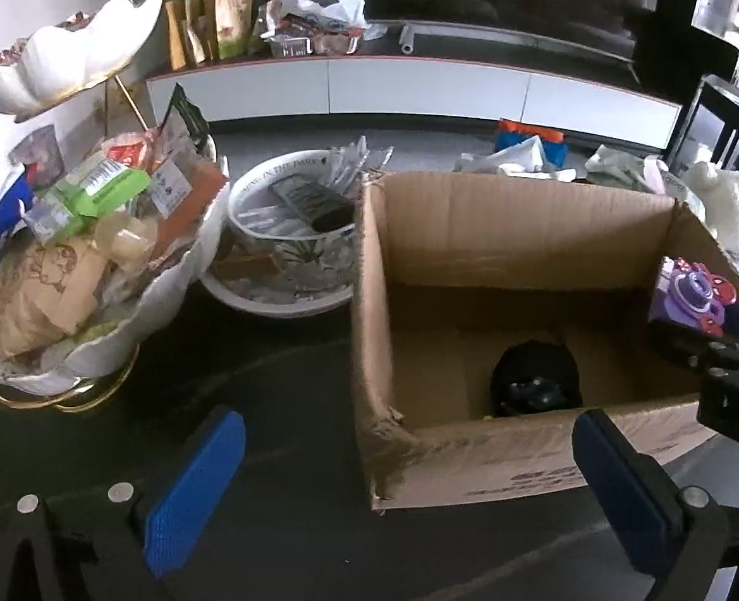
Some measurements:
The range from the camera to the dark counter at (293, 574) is 0.202 m.
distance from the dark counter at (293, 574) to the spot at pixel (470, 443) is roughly 0.177 m
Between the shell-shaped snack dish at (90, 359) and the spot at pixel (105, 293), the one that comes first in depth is the shell-shaped snack dish at (90, 359).
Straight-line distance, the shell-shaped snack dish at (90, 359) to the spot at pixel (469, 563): 0.262 m.
